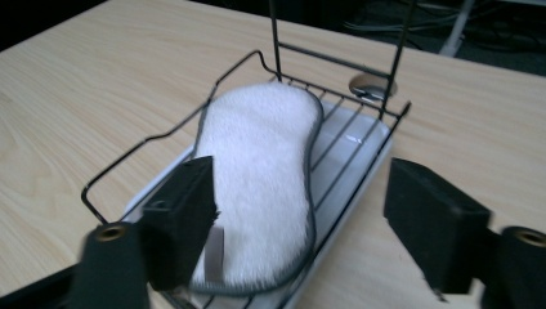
Of the spot at (x=433, y=25) and the spot at (x=394, y=110), which has the smaller depth? the spot at (x=394, y=110)
Estimate the camera's range to the spot at (x=202, y=146). 0.192 meters
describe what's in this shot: A black gripper is open over a white fuzzy pad with grey edging, which sits on a black wire rack with a white tray on a light wood table, with some cables in the dark background.
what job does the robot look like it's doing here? It looks like the gripper is either picking up a white fuzzy pad or placing it on a wire rack.
How far is the spot at (x=102, y=128) from me, looking through this camera? 0.299 meters
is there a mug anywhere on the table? No, there's no mug in view.
i need the depth for the unlabelled white sponge @ (x=260, y=174) 0.170 meters
